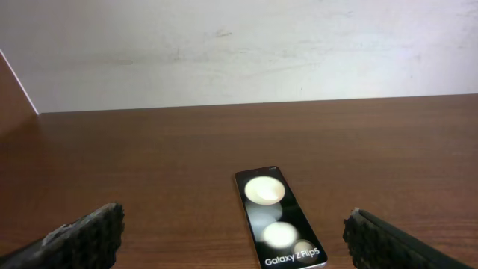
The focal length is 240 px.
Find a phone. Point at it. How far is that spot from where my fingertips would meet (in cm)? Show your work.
Where the fingertips would meet: at (236, 220), depth ≈ 9.5 cm
Phone: at (289, 249), depth ≈ 26.0 cm
Forward = object depth - fingertip depth = 26.0 - 9.5 = 16.5 cm
Right of the fingertips ≈ 5.5 cm
Down from the fingertips ≈ 9.0 cm
Straight-line distance = √(forward² + right² + down²) = √(16.5² + 5.5² + 9.0²) = 19.6 cm
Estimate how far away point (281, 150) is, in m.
0.427
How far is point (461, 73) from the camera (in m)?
0.573
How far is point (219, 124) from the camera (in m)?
0.523
